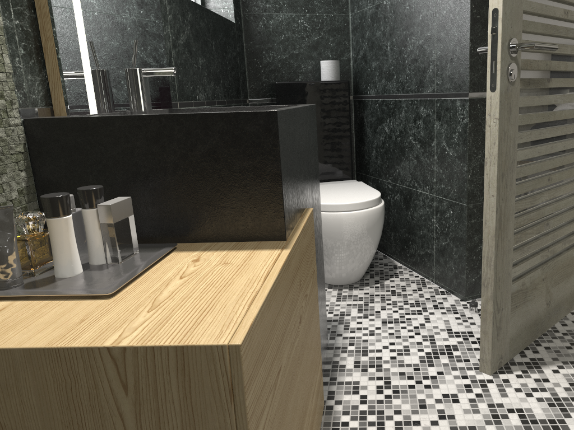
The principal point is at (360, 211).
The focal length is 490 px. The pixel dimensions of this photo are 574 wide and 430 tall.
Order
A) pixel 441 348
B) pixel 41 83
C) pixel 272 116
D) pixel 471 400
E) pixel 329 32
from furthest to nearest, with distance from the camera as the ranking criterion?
pixel 329 32 → pixel 441 348 → pixel 471 400 → pixel 41 83 → pixel 272 116

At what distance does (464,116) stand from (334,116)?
3.70 feet

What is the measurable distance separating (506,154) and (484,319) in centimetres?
63

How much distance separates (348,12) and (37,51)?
247 centimetres

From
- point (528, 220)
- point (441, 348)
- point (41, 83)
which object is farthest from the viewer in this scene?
point (441, 348)

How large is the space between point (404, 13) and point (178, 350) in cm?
248

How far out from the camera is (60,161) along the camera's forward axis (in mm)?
1202

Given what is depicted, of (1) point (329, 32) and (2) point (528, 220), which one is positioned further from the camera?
(1) point (329, 32)

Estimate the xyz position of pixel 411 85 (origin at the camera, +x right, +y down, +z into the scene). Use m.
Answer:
(0.29, -0.72, 2.79)

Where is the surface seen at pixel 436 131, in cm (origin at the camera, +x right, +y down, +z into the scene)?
(41, -43, 262)

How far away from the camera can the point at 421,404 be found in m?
1.75

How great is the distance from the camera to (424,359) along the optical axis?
2044 millimetres

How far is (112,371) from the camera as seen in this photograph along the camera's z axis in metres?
0.74

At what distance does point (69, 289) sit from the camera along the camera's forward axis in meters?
0.95

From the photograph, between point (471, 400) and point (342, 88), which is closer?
point (471, 400)

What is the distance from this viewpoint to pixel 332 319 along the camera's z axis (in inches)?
95.6

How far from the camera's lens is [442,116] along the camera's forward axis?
2.56m

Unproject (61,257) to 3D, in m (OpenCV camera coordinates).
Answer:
(-0.61, 0.10, 1.01)

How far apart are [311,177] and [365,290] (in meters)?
1.18

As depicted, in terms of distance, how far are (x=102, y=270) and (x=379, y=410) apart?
1.08 m

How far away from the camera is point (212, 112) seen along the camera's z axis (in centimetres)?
117

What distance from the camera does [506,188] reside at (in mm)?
1787
